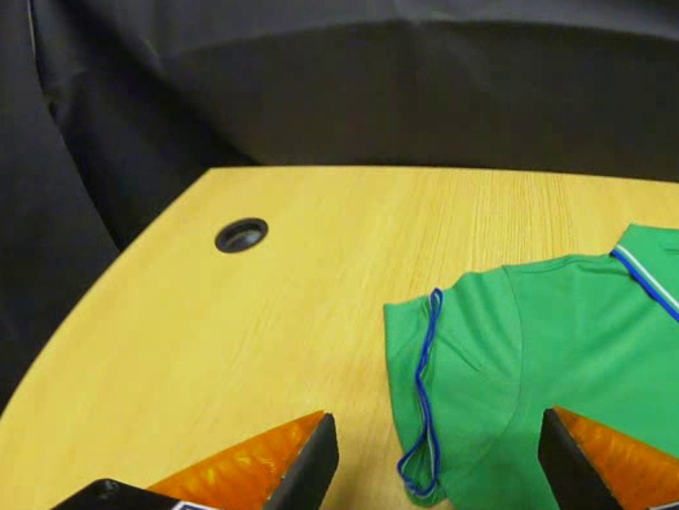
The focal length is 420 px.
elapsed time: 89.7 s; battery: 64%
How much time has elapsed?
89.7 s
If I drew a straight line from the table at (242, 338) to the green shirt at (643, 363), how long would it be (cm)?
25.8 cm
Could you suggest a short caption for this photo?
Green shirt on a wooden table
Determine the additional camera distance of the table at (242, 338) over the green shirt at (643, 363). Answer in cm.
8.5 cm
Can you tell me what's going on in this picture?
A green shirt with blue trim lies partly in view on a light wood-look table, with orange and black gripper fingers in the foreground and dark material behind.
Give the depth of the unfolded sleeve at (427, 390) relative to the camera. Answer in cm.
21.3 cm
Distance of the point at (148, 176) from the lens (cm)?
54.3 cm
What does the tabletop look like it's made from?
Wood or wood-look laminate
